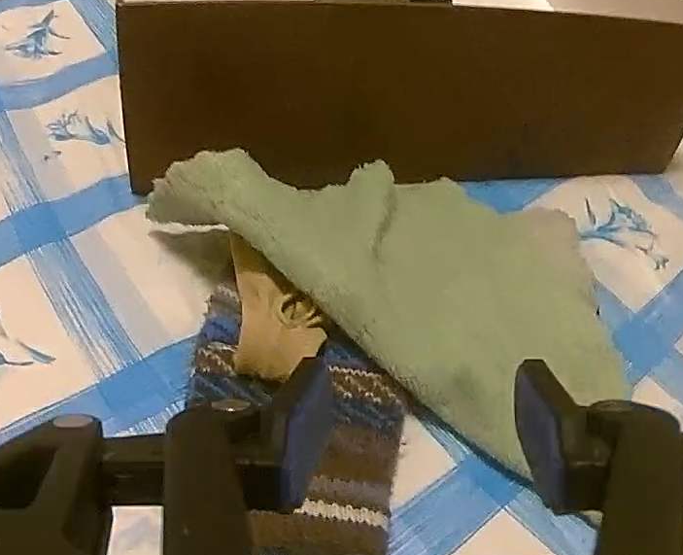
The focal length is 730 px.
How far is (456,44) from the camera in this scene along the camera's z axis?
33.7 cm

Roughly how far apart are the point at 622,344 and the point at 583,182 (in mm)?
122

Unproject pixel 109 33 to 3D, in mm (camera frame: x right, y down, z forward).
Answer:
(-170, -169, 479)

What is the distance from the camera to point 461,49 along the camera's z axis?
1.116ft

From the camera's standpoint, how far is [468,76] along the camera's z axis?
354 millimetres

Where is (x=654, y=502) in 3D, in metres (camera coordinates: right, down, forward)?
(0.034, 0.026, 0.072)

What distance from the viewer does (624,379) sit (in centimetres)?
32.2

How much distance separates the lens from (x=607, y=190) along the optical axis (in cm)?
42.8

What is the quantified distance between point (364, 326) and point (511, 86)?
157 mm

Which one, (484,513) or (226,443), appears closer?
(226,443)

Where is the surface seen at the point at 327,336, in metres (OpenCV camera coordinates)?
(-0.006, 0.026, 0.315)

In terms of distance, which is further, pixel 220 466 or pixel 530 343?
pixel 530 343

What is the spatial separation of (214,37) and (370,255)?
4.78 inches

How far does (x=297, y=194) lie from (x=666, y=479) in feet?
0.856

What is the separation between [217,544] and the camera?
0.069m

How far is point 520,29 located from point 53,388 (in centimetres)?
27.9

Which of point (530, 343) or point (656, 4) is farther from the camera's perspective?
point (656, 4)

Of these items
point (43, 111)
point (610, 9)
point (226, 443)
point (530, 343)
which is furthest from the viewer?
point (610, 9)

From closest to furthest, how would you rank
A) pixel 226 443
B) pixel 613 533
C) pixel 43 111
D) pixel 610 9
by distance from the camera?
1. pixel 613 533
2. pixel 226 443
3. pixel 43 111
4. pixel 610 9

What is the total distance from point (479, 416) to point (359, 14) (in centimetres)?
18.7

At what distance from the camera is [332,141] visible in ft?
1.230

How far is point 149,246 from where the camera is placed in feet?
1.189

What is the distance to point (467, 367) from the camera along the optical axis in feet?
1.003
